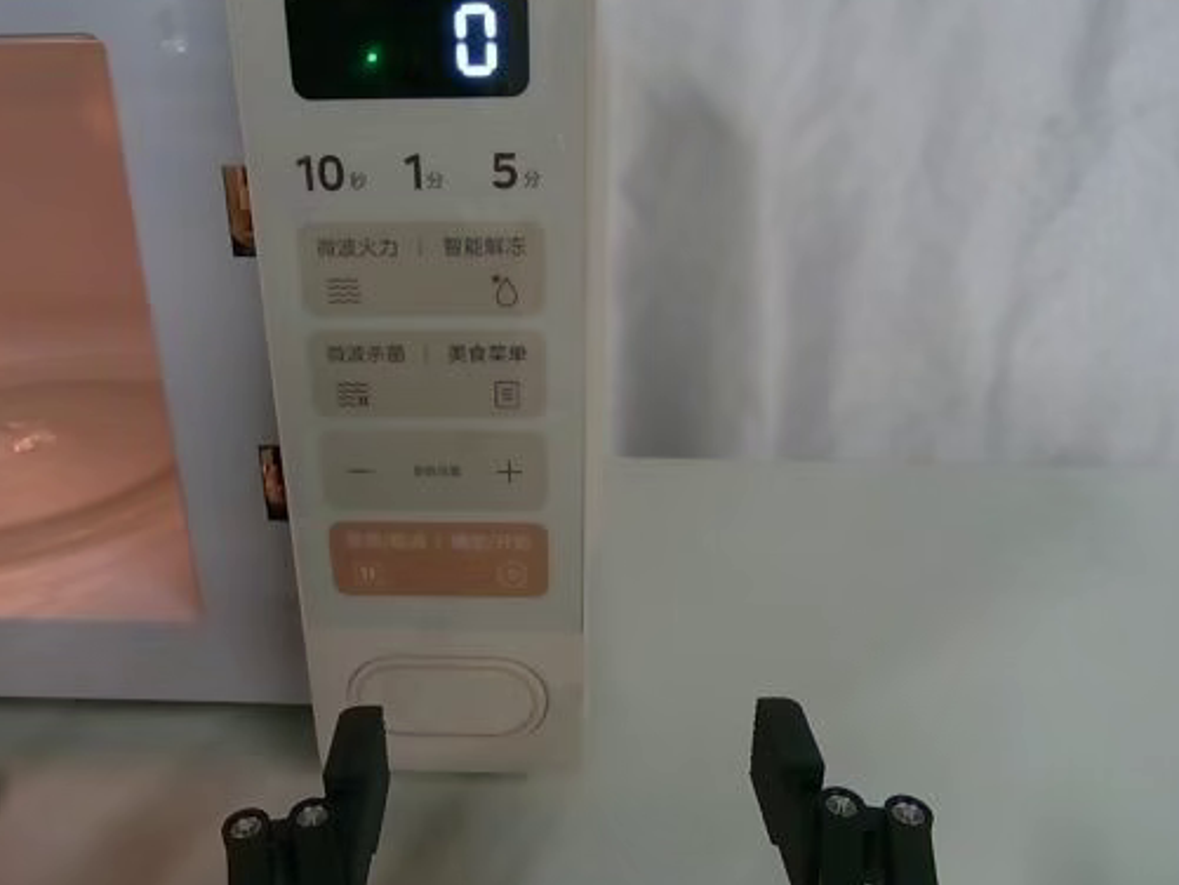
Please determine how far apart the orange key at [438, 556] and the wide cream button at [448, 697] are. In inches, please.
Approximately 2 in.
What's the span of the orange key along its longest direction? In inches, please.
About 2 in.
